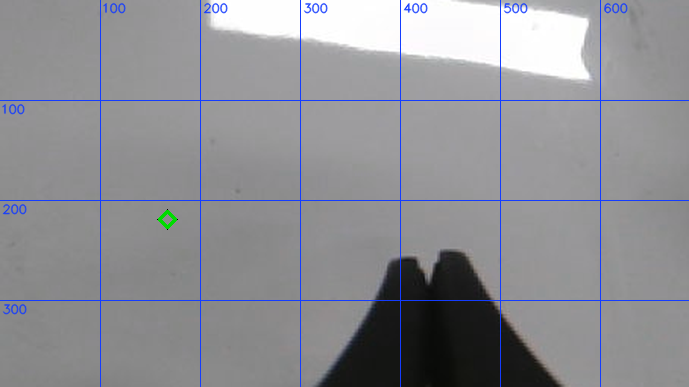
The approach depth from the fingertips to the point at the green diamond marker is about 4.5 centimetres.
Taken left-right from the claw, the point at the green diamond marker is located 5.7 centimetres left.
